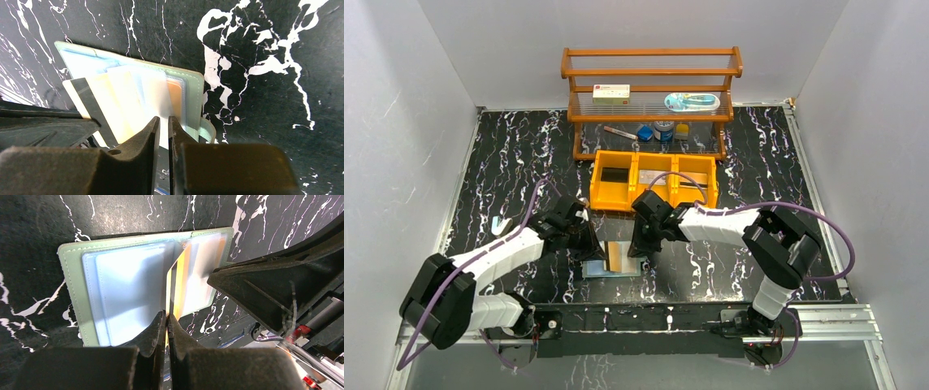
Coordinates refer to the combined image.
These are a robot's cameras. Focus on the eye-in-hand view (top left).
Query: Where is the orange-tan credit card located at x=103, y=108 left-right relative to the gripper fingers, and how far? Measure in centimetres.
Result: That's 5.5 centimetres to the left.
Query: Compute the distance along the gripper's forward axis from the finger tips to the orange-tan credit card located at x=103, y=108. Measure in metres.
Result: That'd be 0.016 metres.
